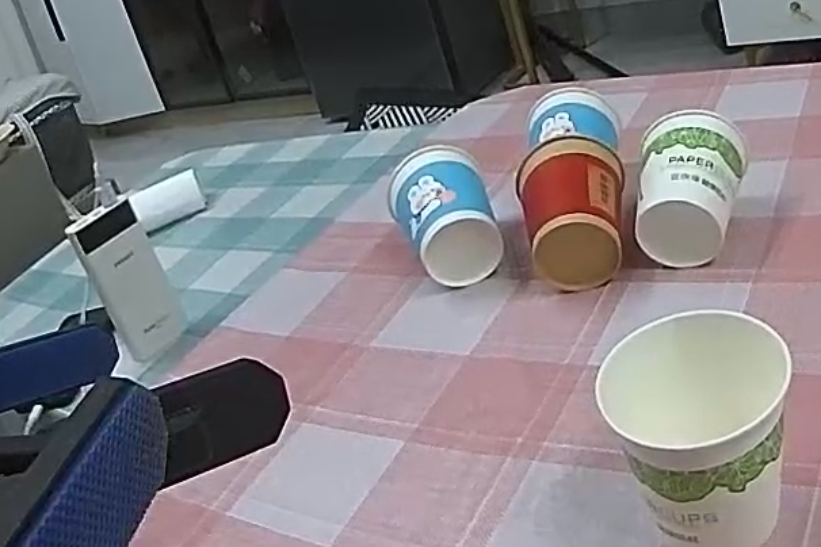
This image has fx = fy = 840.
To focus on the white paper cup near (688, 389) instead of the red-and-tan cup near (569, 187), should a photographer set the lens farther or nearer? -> nearer
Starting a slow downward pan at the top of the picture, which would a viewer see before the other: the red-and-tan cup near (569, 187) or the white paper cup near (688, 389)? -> the red-and-tan cup
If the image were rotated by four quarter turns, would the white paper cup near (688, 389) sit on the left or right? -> right
